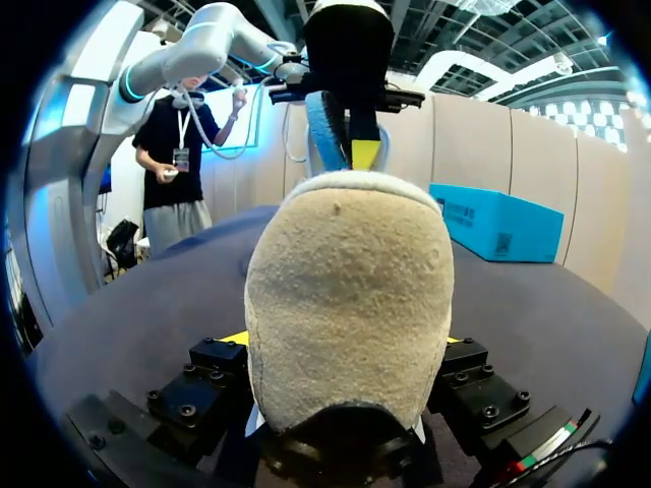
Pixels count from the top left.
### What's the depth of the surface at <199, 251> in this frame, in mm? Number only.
324

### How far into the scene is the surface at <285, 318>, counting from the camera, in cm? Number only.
5.7

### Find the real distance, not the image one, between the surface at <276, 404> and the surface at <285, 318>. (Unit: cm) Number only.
3.1

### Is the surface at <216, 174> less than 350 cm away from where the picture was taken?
Yes

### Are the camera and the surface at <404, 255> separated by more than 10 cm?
No

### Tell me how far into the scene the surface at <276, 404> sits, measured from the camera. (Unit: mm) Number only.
53

